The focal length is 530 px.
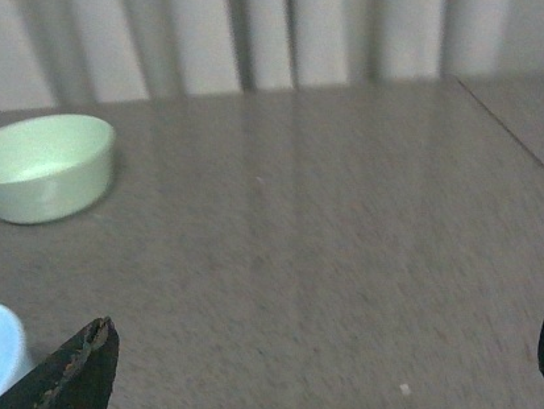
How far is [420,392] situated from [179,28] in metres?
0.450

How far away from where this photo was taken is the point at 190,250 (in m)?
0.358

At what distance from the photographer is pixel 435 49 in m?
0.596

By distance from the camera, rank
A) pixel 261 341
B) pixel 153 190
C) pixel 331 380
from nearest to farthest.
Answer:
pixel 331 380, pixel 261 341, pixel 153 190

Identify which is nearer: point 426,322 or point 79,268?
point 426,322

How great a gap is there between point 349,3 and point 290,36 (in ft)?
0.239

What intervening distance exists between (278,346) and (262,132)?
27.6 cm

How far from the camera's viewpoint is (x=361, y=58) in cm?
61.4

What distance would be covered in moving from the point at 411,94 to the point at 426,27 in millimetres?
75

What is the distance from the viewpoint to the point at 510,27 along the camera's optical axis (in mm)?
600

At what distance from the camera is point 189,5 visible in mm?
543

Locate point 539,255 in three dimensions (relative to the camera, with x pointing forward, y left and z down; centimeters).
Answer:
(33.1, -17.0, 3.2)

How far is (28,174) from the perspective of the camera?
1.489 feet

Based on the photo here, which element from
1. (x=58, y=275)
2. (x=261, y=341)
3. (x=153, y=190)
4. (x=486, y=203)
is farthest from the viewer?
(x=153, y=190)

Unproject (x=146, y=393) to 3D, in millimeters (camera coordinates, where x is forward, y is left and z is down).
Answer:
(260, 62, 95)

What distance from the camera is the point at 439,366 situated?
262 mm

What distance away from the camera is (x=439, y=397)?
0.809 feet

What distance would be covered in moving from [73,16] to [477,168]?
43.4 centimetres

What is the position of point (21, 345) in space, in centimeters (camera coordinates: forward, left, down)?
(19.0, 9.2, 5.1)

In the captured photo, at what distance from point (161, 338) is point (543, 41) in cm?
56.7

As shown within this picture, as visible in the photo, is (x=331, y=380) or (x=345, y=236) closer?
(x=331, y=380)

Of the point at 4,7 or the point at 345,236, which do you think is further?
the point at 4,7

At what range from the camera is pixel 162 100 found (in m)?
0.598
